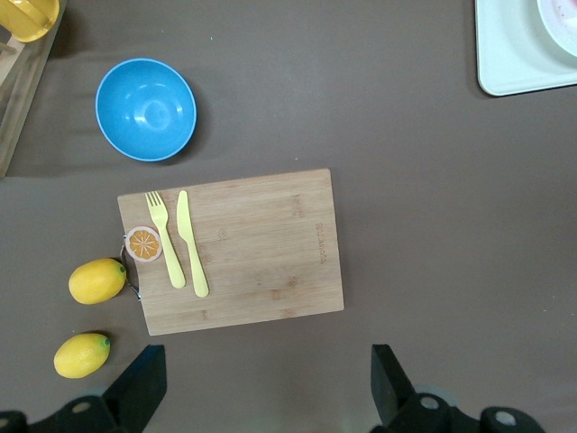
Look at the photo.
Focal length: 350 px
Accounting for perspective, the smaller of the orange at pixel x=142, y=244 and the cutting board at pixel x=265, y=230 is the orange.
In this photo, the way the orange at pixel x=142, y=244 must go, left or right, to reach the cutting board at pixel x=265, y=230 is right.
